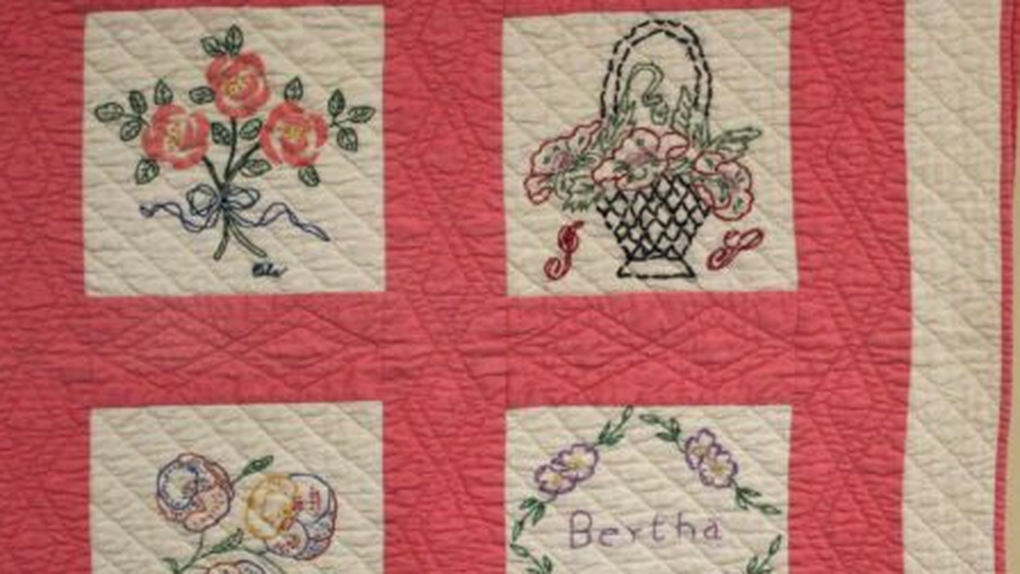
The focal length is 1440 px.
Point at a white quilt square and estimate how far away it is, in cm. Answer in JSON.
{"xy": [233, 151], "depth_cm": 111.6}
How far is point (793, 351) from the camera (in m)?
1.123
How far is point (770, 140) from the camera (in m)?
1.121
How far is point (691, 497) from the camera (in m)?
1.124
